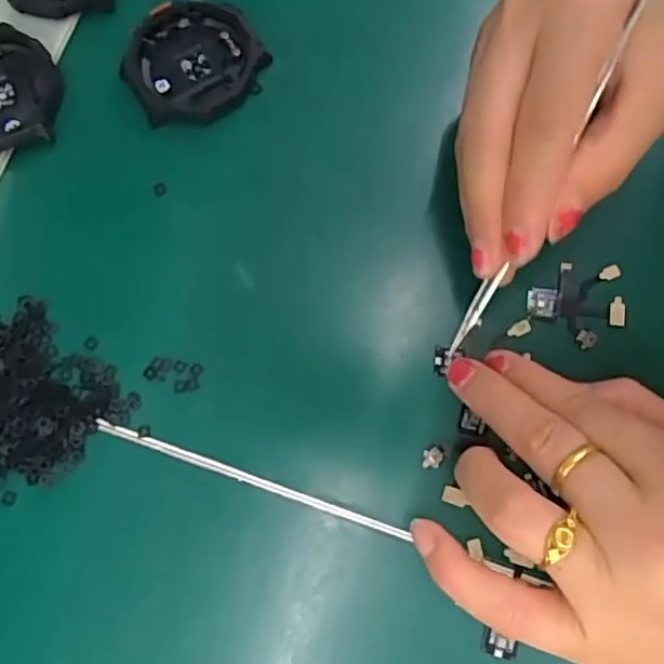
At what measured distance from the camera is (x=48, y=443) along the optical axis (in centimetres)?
23.2

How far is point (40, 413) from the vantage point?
0.231m

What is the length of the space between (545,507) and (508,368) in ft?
0.186

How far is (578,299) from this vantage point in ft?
0.795

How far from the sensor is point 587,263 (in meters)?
0.242

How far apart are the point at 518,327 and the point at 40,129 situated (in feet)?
0.642

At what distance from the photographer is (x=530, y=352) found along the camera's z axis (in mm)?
237

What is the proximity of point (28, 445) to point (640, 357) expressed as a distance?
0.718ft

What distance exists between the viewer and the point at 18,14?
262mm

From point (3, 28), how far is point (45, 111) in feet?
0.132

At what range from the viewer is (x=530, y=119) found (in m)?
0.188

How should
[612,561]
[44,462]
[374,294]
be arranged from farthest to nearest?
[374,294] → [44,462] → [612,561]

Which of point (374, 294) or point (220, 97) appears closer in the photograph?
point (220, 97)

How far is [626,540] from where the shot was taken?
0.579 feet

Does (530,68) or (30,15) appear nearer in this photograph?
(530,68)

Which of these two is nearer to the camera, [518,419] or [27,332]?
[518,419]

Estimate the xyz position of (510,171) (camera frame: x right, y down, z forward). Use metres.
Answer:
(0.054, -0.049, 0.194)

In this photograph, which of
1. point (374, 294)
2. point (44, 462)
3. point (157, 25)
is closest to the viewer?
point (44, 462)

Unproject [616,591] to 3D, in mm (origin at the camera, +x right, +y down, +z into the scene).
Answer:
(76, 68, 175)

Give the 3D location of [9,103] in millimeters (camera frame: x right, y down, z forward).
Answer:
(-128, -92, 260)

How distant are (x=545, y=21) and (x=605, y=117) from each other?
0.037 metres

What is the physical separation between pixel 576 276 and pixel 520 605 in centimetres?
12.1

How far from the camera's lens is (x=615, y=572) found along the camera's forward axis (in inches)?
6.90
